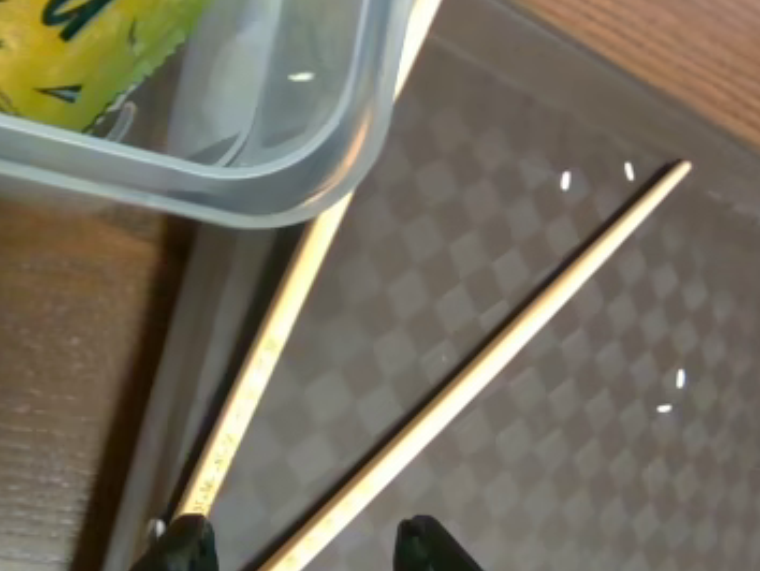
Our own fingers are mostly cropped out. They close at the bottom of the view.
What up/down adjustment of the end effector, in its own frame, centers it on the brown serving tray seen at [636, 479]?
Down by 96 mm

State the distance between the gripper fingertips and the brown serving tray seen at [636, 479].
About 201 mm

